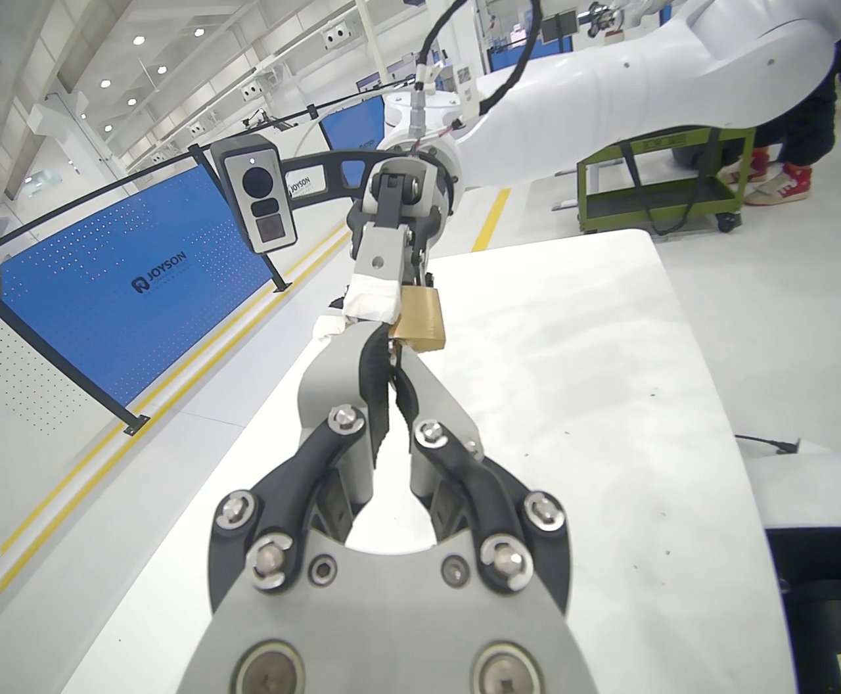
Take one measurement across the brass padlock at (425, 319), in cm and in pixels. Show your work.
True size ≈ 2.1 cm
Edge pixels: (398, 319), (442, 319)
Size in pixels = 442 - 398 = 44 px
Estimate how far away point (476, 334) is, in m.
0.476
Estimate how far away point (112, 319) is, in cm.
167.6
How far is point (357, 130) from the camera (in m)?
3.395
